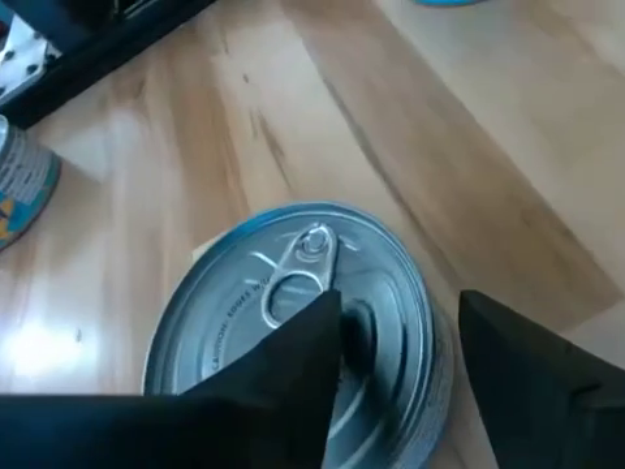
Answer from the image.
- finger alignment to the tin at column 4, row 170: 217 millimetres to the left, 11 millimetres up
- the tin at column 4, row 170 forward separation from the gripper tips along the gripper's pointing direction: 138 millimetres
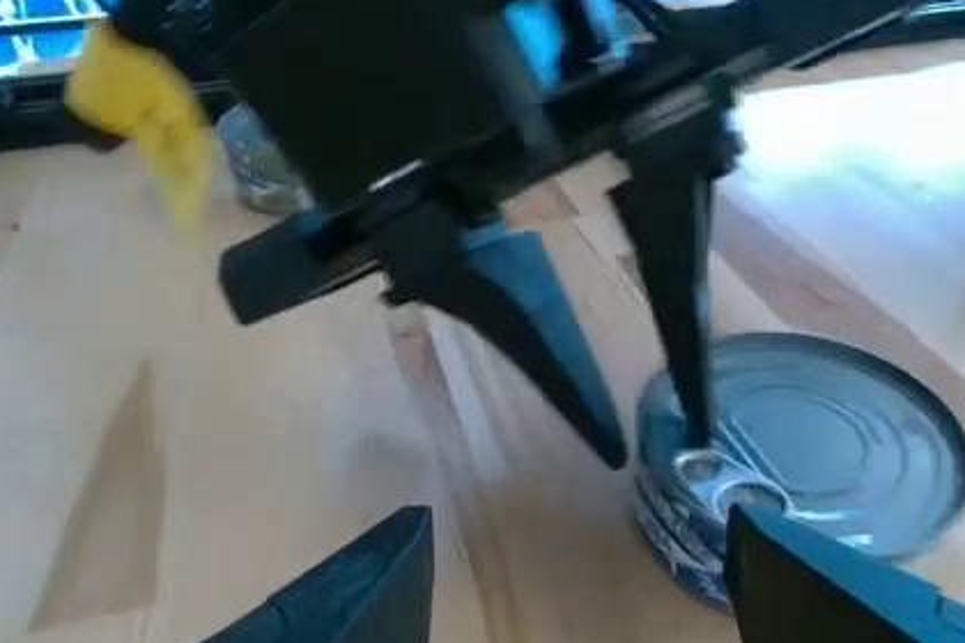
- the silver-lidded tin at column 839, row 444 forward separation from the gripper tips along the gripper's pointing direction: 89 millimetres
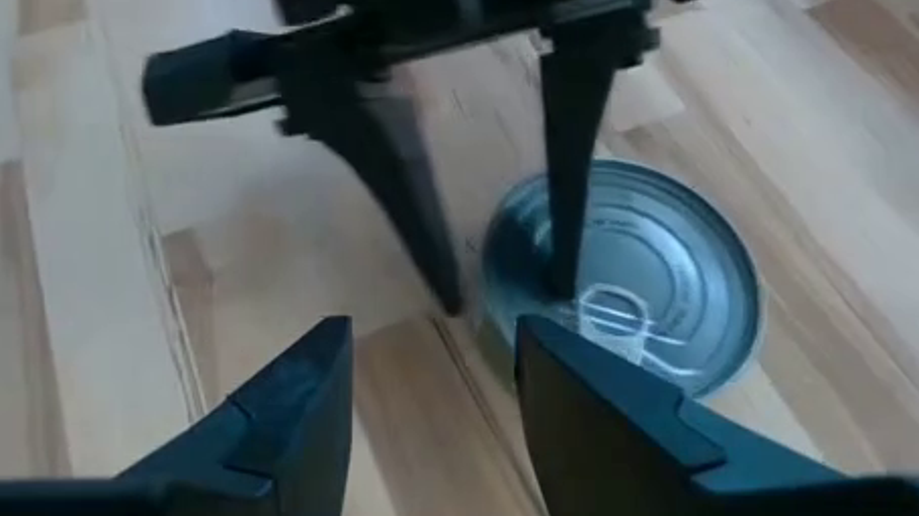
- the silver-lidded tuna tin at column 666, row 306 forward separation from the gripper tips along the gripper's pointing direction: 80 millimetres
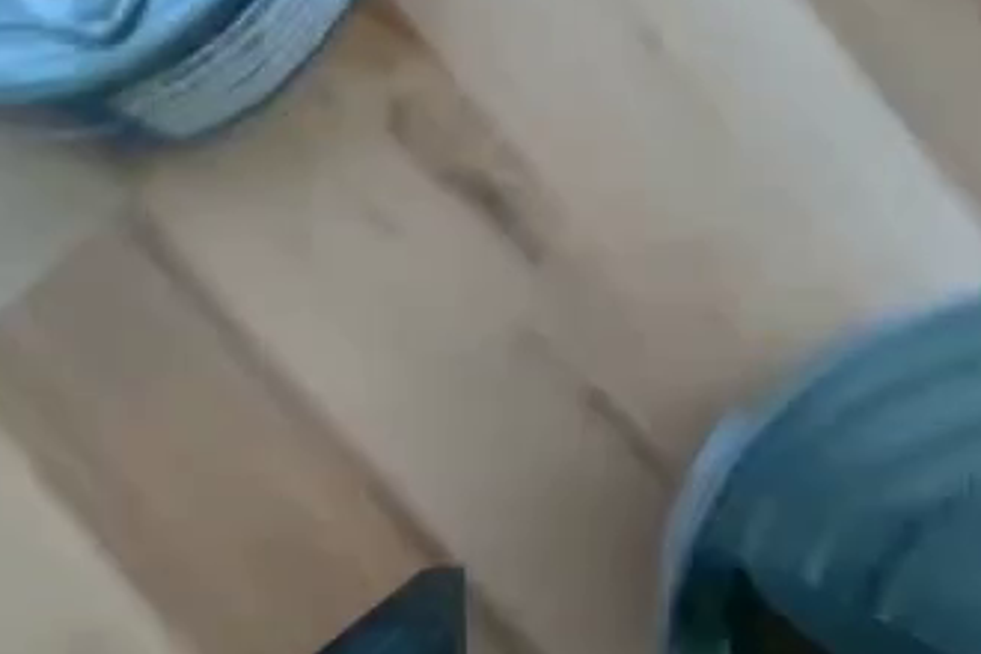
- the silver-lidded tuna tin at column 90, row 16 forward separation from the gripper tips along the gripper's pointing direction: 28 millimetres
